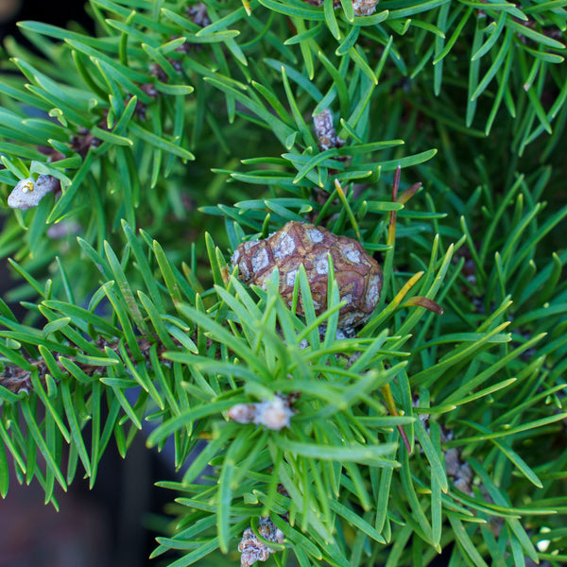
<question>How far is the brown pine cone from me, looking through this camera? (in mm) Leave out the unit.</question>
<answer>173</answer>
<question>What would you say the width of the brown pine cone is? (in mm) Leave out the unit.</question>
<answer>20</answer>
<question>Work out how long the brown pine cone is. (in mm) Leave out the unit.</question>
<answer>34</answer>
